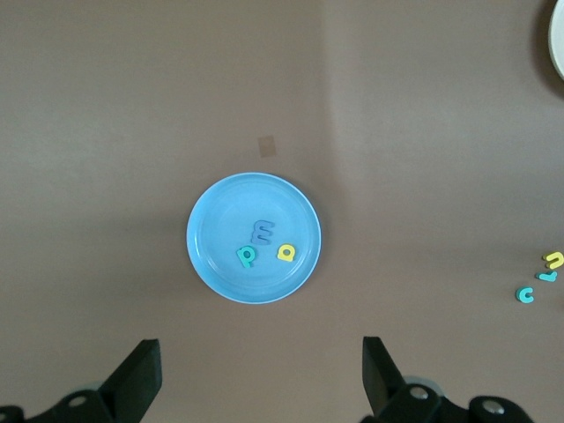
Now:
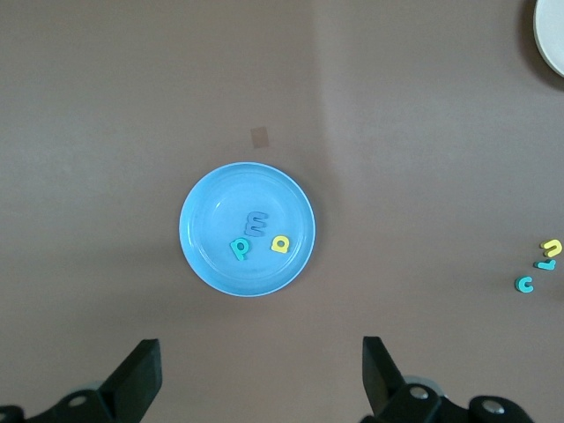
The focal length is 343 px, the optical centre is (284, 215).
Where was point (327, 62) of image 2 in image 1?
[336, 70]
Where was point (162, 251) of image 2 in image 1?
[169, 257]
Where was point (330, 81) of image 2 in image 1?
[338, 90]
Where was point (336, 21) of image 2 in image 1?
[346, 28]
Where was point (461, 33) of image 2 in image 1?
[473, 42]
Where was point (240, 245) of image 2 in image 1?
[246, 253]
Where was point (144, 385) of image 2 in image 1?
on the gripper
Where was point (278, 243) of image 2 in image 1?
[284, 252]
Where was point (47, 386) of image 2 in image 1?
[58, 384]
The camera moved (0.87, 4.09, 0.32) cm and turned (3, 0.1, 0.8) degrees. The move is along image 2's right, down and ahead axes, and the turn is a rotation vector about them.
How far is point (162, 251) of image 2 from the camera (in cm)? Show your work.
Same point in image 1: (169, 257)
Lens distortion: small
Without the rotation = (169, 257) rotated by (-3, -0.1, -0.8) degrees = (168, 277)
Disparity in y = 277 − 251 = 26 px
Pixels from centre = 277 − 215 = 62 px
Depth = (focal length × move down − pixels from centre × move ahead) / disparity = (343 × 4.09 − 62 × 0.32) / 26 = (1402.87 − 19.84) / 26 = 1383.03 / 26 = 53.2 cm
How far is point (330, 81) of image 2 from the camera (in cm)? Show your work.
Same point in image 1: (338, 90)
Lens distortion: small
Without the rotation = (338, 90) rotated by (-3, -0.1, -0.8) degrees = (335, 109)
Disparity in y = 109 − 81 = 28 px
Pixels from centre = 109 − 215 = -106 px
Depth = (focal length × move down − pixels from centre × move ahead) / disparity = (343 × 4.09 − (-106) × 0.32) / 28 = (1402.87 − (-33.92)) / 28 = 1436.79 / 28 = 51.3 cm
